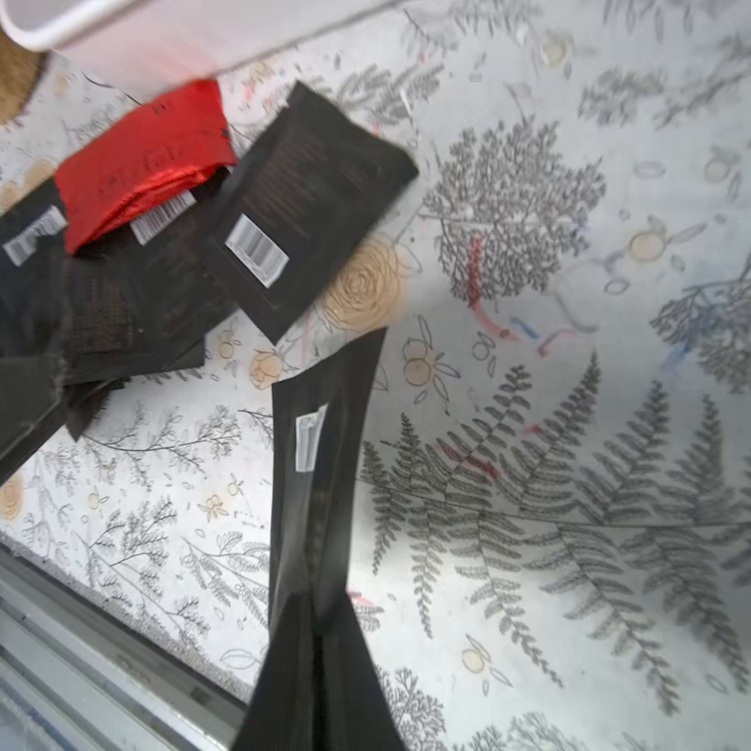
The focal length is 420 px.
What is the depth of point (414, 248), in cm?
16.9
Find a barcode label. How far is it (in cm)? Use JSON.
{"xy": [248, 243], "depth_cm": 19.4}
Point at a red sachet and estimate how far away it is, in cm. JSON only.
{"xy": [165, 147], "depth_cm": 20.6}
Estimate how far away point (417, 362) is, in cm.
16.6
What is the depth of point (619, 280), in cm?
13.6
